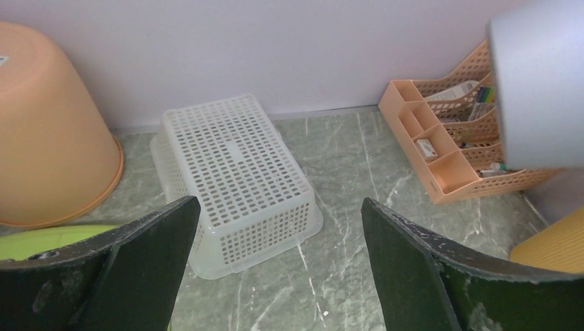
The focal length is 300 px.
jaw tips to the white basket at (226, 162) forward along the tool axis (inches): 10
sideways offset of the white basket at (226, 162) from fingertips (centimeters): 11 to the left
